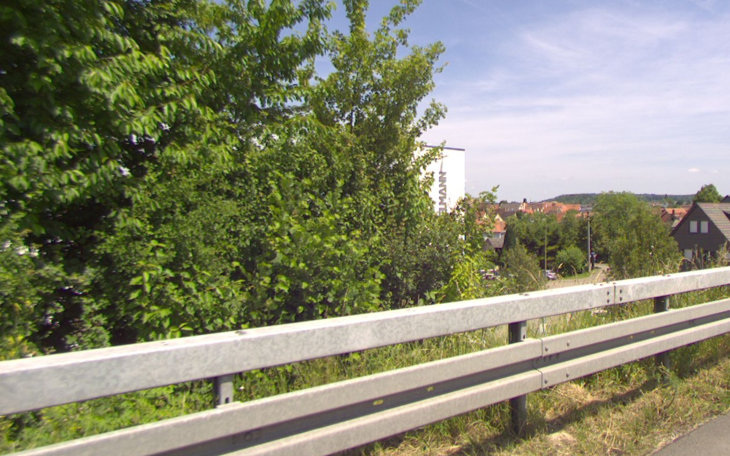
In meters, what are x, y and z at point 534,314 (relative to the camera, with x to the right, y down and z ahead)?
(12.00, 5.92, 38.11)

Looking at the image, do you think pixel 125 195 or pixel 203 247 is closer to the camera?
pixel 125 195

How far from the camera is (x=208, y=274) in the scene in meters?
6.37

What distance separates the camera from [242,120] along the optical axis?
22.5 ft

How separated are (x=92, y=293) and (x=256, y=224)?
173 centimetres

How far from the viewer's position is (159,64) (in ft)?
19.3

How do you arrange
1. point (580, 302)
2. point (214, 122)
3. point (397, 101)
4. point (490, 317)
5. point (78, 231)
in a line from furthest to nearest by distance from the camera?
point (580, 302) → point (490, 317) → point (397, 101) → point (214, 122) → point (78, 231)

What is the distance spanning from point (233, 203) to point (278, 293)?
1392 millimetres

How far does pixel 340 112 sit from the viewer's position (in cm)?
801

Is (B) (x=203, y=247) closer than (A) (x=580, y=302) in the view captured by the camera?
Yes

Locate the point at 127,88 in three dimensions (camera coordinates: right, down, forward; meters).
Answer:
(-2.35, -1.34, 5.76)

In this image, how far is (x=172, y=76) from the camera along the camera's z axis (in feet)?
23.1

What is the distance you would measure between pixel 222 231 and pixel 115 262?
51.0 inches

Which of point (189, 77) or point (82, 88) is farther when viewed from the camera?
point (189, 77)

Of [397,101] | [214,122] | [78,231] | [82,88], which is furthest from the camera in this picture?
[397,101]

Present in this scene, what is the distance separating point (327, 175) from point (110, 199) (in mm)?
2444

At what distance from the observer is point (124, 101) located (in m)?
5.66

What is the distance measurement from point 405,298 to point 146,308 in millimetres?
3410

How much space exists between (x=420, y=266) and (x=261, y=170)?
2561 millimetres

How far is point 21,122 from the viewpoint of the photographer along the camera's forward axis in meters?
5.38

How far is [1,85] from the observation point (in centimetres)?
543

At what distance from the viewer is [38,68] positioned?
17.2 feet

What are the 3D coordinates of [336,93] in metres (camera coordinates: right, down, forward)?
(-0.36, -1.72, 7.38)
